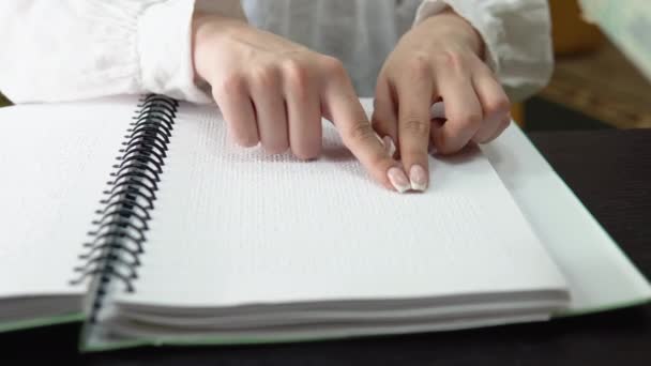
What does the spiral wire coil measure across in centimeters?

3 cm

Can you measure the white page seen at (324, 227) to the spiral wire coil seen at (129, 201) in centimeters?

12 cm

